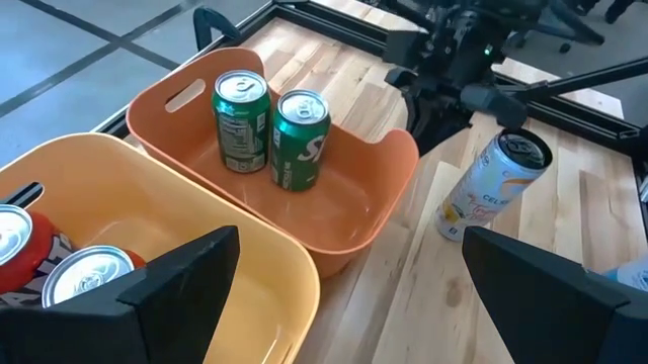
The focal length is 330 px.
In OpenGL-style texture coordinates with v = 0 at the bottom of the image, which has the greater v, the red can at (34, 246) or the green can at (302, 117)?
=> The green can.
If a sheet were pulled sideways across the picture so it covered the green can at (302, 117) before the silver soda can at (513, 161), which side would it come from, left or right?
=> Left.
Suppose the silver soda can at (513, 161) stays put and the green can at (302, 117) is blown toward it. Would the green can at (302, 117) drift to the right in the photo?
=> Yes.
Zoomed in at the top of this image and scrolling down, which of the red can at (34, 246) or the silver soda can at (513, 161) comes into view first?
=> The silver soda can.
Splitting the photo into two halves along a vertical line through the gripper, is the red can at (34, 246) missing from the left or right part?
=> Right.
